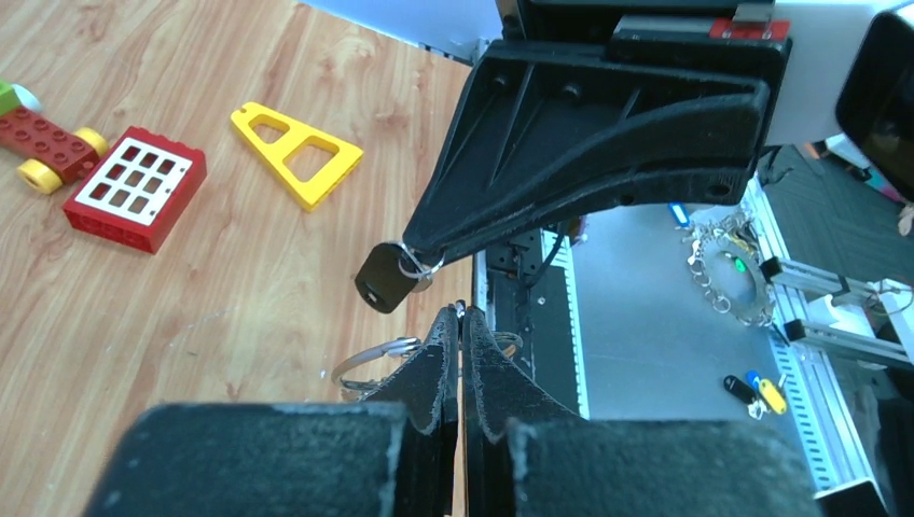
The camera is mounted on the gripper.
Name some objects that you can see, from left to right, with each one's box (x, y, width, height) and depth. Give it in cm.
1. red toy car base: [0, 107, 99, 77]; 36.9 cm
2. red toy window block: [64, 127, 142, 126]; 37.5 cm
3. yellow plastic triangular piece: [231, 102, 132, 109]; 49.1 cm
4. metal ring: [703, 238, 68, 86]; 67.5 cm
5. yellow key: [758, 379, 29, 36]; 60.8 cm

